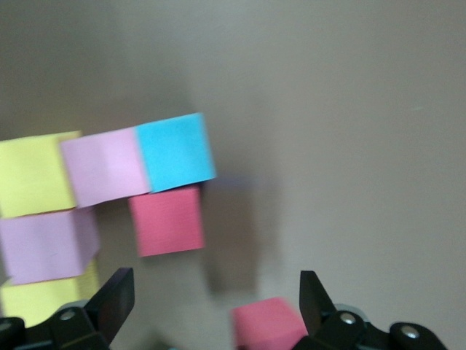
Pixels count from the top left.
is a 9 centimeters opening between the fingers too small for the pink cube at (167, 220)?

No.

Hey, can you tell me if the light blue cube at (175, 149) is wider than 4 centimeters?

Yes.

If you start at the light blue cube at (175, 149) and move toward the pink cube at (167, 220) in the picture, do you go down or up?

Down.

